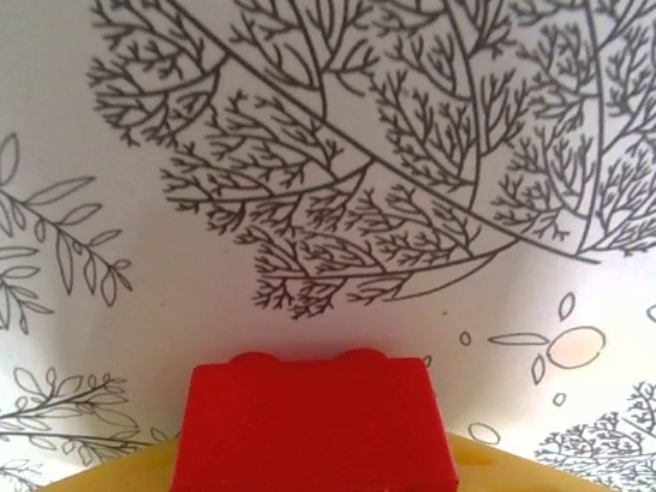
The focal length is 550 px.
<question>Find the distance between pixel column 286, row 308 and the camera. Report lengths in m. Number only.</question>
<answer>0.076</answer>
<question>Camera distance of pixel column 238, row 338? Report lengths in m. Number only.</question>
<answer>0.078</answer>
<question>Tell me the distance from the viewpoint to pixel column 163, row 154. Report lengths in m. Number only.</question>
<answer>0.062</answer>
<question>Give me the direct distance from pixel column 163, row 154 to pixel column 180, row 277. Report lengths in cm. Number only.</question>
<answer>1.7</answer>
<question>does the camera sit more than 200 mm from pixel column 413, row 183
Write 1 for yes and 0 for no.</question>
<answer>0</answer>
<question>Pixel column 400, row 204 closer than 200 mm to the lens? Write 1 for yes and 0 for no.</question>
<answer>1</answer>
